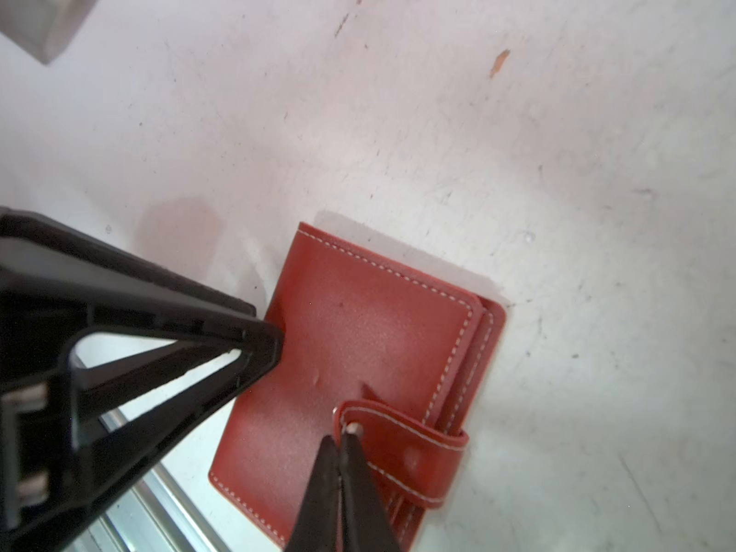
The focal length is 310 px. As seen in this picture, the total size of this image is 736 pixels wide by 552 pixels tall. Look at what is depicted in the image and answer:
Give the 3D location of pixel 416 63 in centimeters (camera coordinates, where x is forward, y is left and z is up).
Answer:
(12.2, -1.8, 7.7)

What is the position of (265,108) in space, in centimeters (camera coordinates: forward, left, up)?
(14.2, 4.9, 7.4)

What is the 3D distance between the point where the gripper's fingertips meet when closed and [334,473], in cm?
1.9

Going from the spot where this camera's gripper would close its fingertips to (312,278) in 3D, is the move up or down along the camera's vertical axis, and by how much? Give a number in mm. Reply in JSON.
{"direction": "up", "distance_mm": 49}

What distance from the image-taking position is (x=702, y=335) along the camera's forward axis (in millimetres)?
95

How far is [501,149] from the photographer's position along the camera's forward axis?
112mm

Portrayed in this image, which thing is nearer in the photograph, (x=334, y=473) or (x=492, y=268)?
(x=334, y=473)

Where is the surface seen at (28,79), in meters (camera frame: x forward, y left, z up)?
(0.210, 0.262, 0.142)

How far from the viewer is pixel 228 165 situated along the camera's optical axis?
14.6cm

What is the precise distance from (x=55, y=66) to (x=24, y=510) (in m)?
0.283

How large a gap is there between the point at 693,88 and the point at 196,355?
179mm

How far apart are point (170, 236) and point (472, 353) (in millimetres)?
153

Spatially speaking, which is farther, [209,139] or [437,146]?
[209,139]

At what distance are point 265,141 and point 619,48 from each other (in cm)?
13.1

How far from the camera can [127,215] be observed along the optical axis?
0.545 feet

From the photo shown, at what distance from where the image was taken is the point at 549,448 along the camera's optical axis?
0.102 metres

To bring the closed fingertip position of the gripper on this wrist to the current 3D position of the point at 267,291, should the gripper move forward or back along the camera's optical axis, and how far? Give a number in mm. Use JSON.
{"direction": "forward", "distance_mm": 41}

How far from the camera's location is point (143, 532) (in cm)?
14.7

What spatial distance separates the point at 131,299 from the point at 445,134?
0.363ft

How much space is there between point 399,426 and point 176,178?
0.157m

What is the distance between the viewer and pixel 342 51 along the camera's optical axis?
0.132 metres

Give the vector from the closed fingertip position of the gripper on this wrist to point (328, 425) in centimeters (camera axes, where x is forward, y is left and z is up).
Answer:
(1.4, 0.3, 0.1)

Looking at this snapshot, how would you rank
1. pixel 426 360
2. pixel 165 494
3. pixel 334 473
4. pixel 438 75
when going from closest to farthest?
pixel 334 473
pixel 426 360
pixel 438 75
pixel 165 494

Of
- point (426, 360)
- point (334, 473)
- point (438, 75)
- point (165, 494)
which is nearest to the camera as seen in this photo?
point (334, 473)

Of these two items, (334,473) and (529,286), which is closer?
(334,473)

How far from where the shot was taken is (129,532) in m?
0.149

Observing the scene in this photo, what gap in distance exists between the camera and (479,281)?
11.1cm
